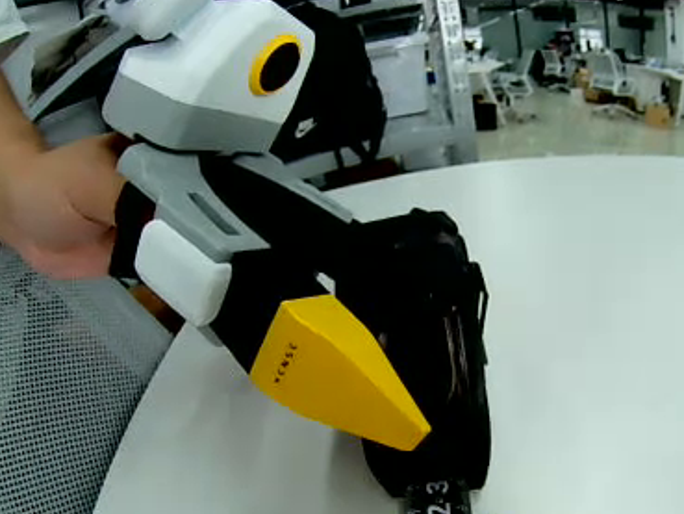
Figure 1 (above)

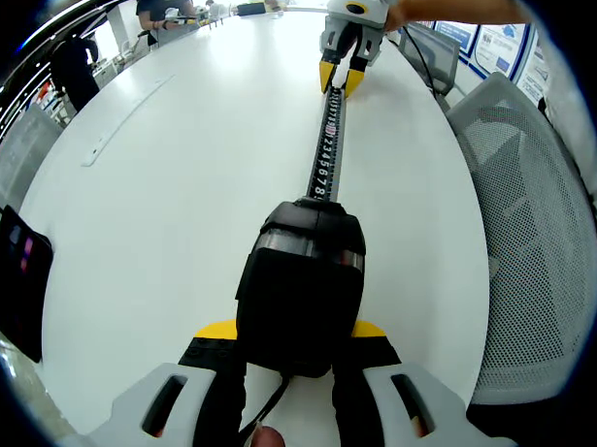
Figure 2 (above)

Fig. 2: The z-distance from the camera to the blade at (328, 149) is 193 mm.
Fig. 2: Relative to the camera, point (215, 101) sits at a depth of 250 mm.
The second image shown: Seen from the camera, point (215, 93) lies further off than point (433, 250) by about 105 mm.
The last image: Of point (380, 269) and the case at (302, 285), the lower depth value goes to the case at (302, 285).
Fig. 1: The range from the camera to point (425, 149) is 1011 mm.
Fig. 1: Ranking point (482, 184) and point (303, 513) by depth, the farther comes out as point (482, 184).
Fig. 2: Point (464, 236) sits 164 mm from the camera.
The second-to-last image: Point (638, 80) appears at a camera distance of 2952 mm.
